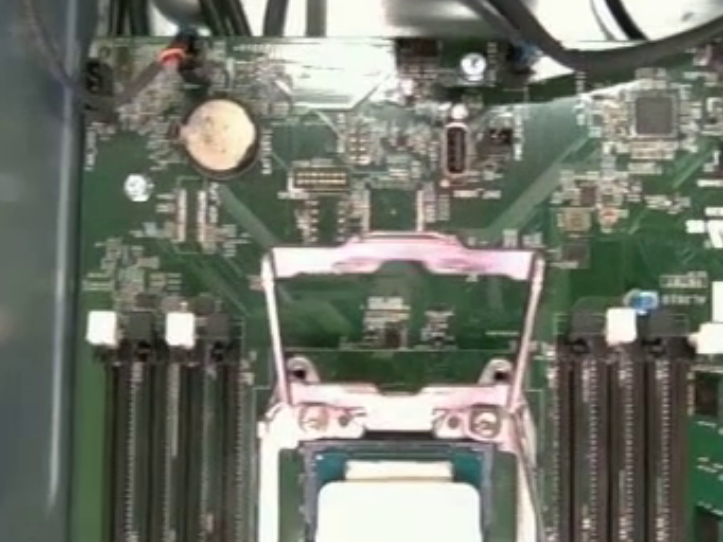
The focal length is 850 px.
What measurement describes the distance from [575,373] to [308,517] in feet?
0.27

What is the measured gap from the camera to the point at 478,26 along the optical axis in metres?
0.25

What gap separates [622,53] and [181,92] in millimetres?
123

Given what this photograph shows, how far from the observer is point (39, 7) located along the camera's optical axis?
217 mm

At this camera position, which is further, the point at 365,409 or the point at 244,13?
the point at 244,13

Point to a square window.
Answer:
(401, 316)

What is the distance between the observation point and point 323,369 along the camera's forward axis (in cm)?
23.4

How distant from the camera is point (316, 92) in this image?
0.24m

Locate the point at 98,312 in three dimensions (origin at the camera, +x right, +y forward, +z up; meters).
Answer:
(-0.068, 0.219, -0.011)

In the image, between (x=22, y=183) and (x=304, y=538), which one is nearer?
(x=22, y=183)

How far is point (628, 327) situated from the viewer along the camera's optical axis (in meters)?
0.21

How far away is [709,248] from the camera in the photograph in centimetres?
23.4

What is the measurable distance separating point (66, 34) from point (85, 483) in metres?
0.12

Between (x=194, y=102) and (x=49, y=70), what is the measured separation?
3.9cm

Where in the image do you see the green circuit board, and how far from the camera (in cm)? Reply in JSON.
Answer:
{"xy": [363, 174], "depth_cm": 23.8}

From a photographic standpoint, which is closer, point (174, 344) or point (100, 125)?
point (174, 344)

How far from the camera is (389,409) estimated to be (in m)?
0.23

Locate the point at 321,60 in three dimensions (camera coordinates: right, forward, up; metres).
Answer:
(-0.011, 0.241, 0.060)

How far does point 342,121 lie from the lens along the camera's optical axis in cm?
24.0
